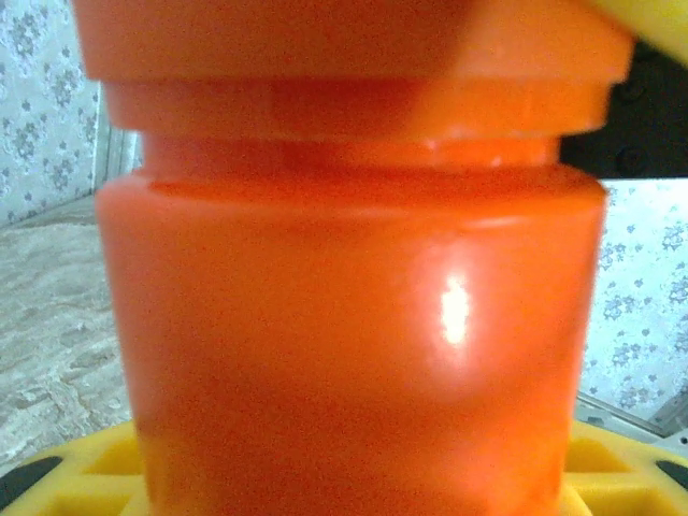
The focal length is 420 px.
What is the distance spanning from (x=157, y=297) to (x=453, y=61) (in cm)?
4.0

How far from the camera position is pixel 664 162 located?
8.8 cm

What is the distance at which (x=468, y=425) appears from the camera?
1.91 inches

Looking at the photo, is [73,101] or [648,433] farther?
[648,433]

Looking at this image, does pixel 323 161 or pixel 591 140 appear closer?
pixel 323 161

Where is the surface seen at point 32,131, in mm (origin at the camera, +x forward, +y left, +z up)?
(552, 419, 168)

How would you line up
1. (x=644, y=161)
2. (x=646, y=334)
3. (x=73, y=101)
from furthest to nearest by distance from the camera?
(x=646, y=334) → (x=73, y=101) → (x=644, y=161)

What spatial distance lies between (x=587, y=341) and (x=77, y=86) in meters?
0.847

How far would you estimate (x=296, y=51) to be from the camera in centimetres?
4.0

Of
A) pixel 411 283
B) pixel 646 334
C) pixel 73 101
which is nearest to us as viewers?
pixel 411 283

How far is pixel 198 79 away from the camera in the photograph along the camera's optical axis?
0.141ft

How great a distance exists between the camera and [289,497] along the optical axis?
0.050 metres

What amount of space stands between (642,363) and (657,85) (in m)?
0.720

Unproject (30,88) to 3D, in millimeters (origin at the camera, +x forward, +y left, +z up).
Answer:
(522, 399, 213)

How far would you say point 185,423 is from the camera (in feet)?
0.170

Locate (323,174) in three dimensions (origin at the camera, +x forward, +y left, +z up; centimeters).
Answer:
(4.5, 0.3, 0.9)

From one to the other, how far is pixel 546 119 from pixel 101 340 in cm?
51.0

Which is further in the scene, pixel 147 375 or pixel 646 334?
pixel 646 334

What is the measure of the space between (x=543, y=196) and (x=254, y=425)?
41mm

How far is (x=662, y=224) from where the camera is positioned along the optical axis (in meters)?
0.565

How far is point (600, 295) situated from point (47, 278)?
0.744 metres

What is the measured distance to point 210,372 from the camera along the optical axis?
0.158 ft

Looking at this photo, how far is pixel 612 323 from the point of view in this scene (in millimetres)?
636
